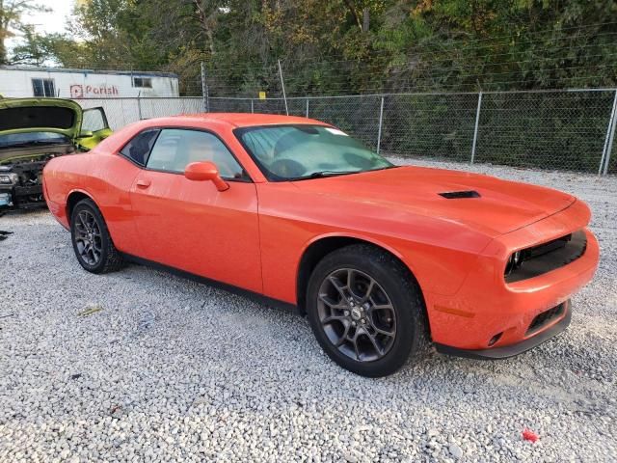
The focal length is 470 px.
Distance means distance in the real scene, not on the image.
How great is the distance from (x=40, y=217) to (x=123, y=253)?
3.70m

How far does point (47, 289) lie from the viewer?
13.5 ft

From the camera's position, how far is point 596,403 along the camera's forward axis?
241 cm

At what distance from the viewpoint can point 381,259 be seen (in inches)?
98.1

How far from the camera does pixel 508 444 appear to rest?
2137 millimetres

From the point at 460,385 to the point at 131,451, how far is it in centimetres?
173

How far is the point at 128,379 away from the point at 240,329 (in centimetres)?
85

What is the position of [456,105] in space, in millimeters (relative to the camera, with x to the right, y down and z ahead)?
(4163, -3539, 13141)

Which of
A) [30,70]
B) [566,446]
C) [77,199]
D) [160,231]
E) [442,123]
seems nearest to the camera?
[566,446]

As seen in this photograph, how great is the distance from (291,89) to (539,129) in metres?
10.5

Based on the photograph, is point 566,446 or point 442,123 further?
point 442,123

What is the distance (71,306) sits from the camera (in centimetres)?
376

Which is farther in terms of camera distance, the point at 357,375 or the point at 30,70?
the point at 30,70

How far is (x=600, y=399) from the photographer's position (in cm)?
244

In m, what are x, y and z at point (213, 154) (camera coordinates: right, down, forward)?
(-0.68, -0.55, 3.35)

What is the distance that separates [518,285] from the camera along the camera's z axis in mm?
2240

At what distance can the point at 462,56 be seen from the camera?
1359cm

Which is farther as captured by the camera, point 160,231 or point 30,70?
point 30,70

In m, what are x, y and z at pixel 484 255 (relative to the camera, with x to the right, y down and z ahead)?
(0.81, 0.11, 2.15)

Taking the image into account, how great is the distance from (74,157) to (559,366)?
14.6 feet

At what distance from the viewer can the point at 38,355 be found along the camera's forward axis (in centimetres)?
300

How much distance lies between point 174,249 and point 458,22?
44.9ft

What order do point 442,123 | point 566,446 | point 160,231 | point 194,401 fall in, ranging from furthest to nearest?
point 442,123 → point 160,231 → point 194,401 → point 566,446
